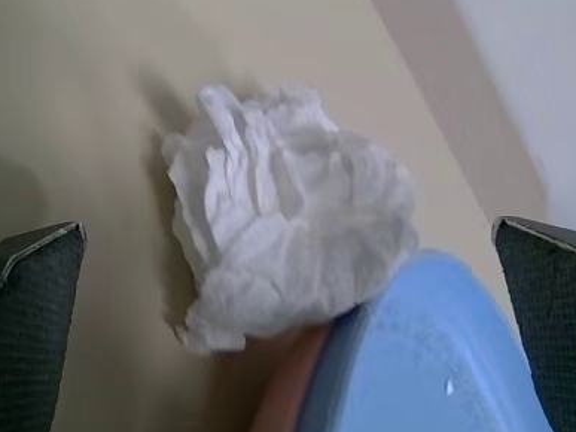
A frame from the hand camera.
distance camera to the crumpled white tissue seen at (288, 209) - 13cm
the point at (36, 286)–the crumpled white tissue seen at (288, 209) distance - 6cm
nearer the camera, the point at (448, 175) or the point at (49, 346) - the point at (49, 346)
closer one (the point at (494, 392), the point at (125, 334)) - the point at (125, 334)
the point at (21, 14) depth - 12cm
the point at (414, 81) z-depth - 36cm
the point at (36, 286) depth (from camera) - 8cm
